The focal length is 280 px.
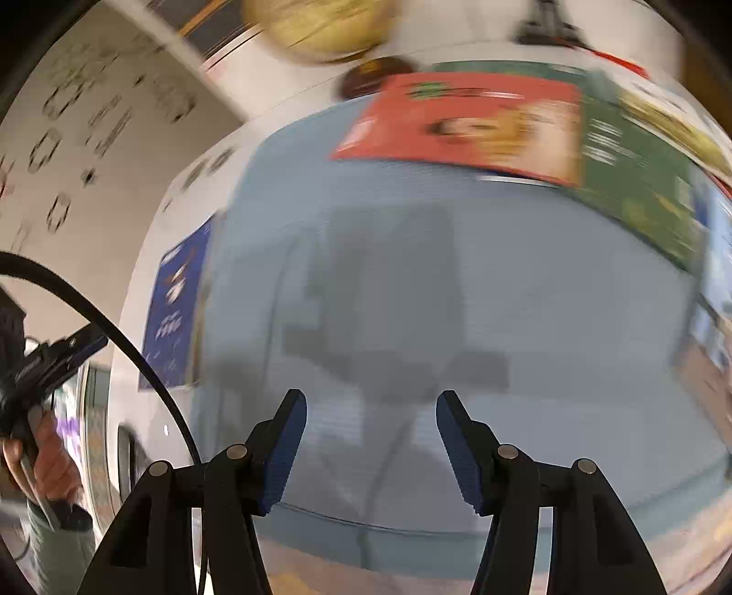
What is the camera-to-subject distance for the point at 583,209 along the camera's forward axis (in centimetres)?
14.2

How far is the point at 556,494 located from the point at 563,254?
144mm

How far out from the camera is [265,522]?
172mm

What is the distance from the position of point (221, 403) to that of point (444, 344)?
0.642 ft

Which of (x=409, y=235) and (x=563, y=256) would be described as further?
(x=409, y=235)

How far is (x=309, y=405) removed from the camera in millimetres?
186

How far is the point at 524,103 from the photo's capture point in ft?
0.552

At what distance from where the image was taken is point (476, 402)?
0.477ft

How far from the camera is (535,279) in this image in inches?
5.84

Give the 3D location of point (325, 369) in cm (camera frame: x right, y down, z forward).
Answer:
(-2.9, 3.3, 19.0)

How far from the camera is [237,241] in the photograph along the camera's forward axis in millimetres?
281

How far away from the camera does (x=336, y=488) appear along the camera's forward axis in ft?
0.530

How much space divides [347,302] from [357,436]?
0.091 metres

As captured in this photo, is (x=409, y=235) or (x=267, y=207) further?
(x=267, y=207)

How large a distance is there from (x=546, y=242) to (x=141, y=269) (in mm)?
669

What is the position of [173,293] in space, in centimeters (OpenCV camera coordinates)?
(-27.1, -3.9, 32.5)

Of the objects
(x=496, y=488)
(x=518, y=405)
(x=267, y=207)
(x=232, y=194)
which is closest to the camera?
(x=496, y=488)

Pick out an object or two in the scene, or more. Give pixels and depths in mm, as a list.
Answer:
- red book (462,128): 190 mm
